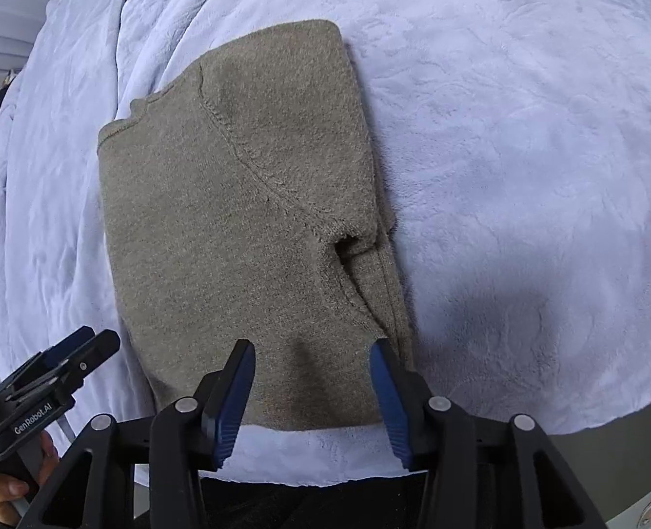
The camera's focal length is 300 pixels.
### Give a pixel on the blanket, and its distance along the optical axis in cm. If it isn't there, say "unknown".
(x=539, y=159), 12 centimeters

### Give a pixel on the sweater, and its distance along the optical axis in cm. If it isn't there, say "unknown".
(x=241, y=212), 15 centimeters

### Where along the depth axis is the point at (x=247, y=353), counting from the camera? No need to be exact.
11 centimeters

